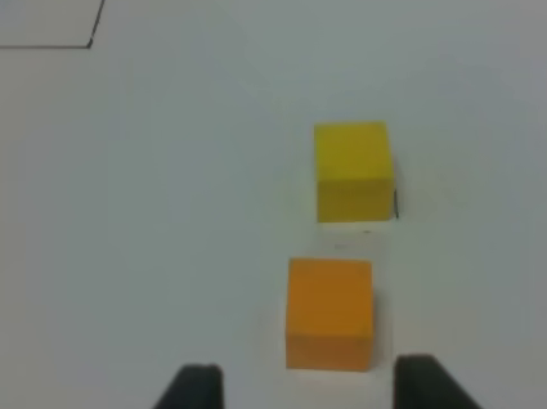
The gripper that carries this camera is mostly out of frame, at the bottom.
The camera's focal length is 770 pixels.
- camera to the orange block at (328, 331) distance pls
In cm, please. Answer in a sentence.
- Its depth is about 35.6 centimetres.
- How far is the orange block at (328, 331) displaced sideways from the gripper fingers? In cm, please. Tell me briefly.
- Looks like 2.3 centimetres right.
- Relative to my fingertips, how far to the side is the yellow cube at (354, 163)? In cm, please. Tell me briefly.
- Around 4.1 centimetres right.
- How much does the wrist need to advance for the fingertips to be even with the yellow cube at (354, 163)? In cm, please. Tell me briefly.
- About 29.0 centimetres.
